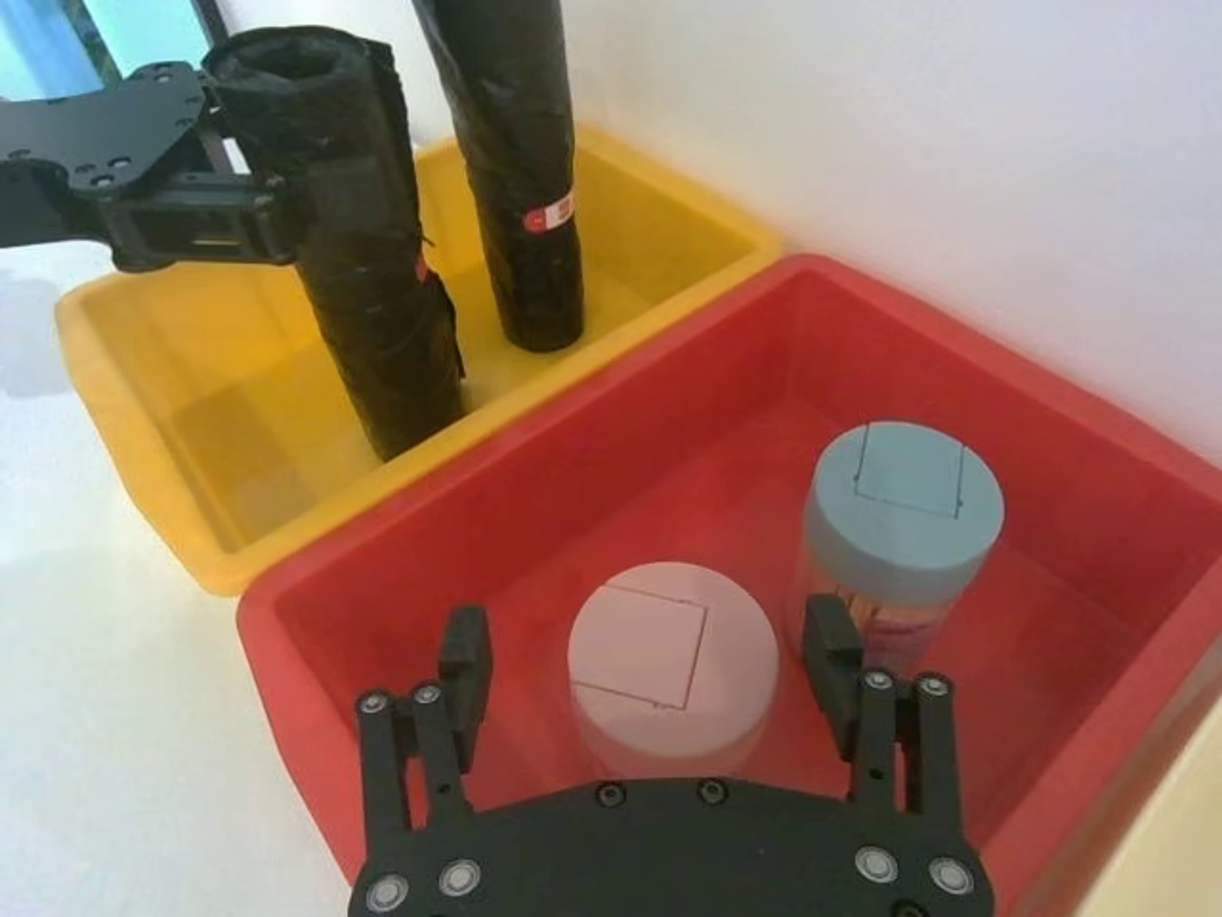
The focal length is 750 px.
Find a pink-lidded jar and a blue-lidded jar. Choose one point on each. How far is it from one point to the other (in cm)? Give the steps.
Pink-lidded jar: pixel (673, 652), depth ≈ 17.1 cm
Blue-lidded jar: pixel (902, 501), depth ≈ 19.5 cm
Difference across the image ≈ 7.0 cm
Depth difference = 19.5 − 17.1 = 2.4 cm
Straight-line distance = √(difference across the image² + depth difference²) = √(7.0² + 2.4²) = 7.4 cm
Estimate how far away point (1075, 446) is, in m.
0.24
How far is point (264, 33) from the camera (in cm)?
21.3
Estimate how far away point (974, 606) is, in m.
0.26
